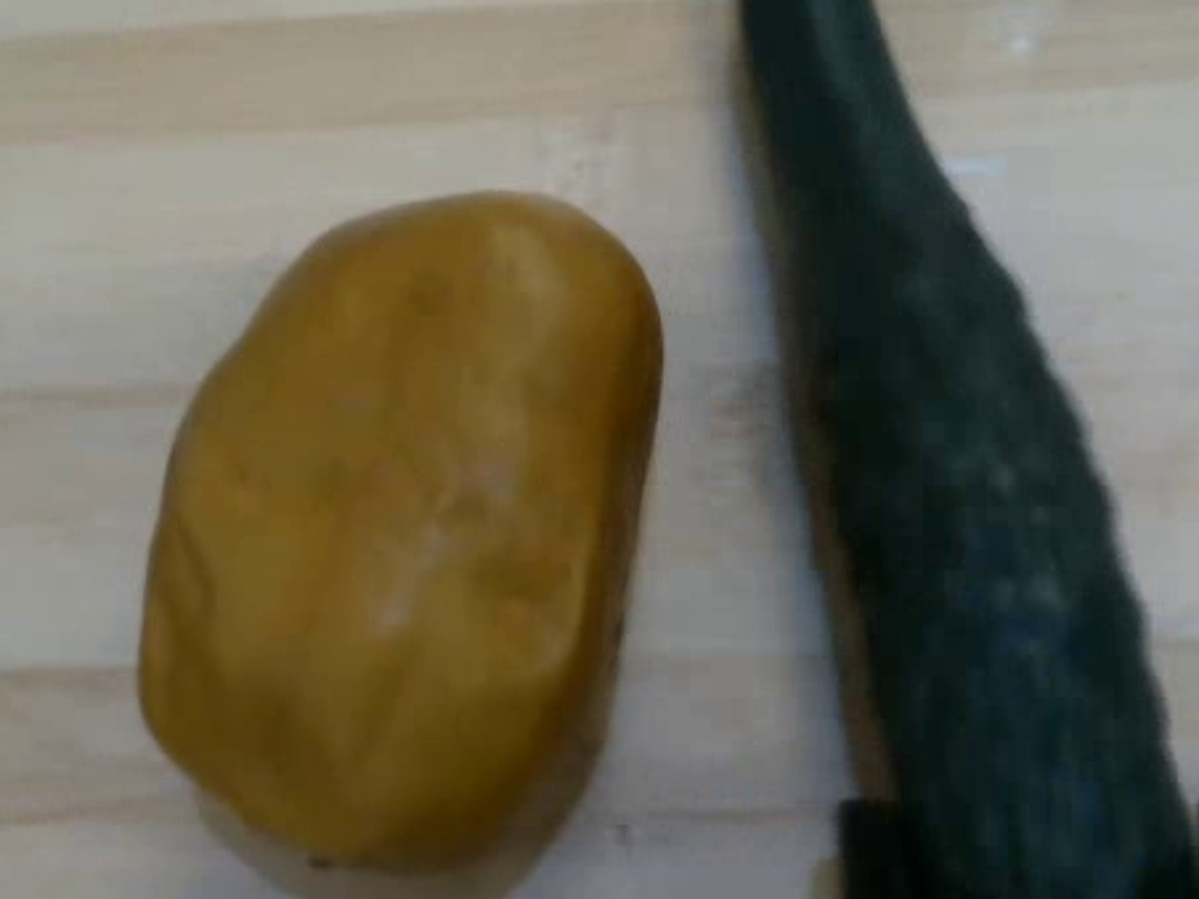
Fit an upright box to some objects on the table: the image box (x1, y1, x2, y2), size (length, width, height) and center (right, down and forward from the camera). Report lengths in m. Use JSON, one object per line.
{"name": "yellow potato", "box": [141, 194, 663, 870], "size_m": [0.085, 0.052, 0.054], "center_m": [-0.021, 0.014, 0.218]}

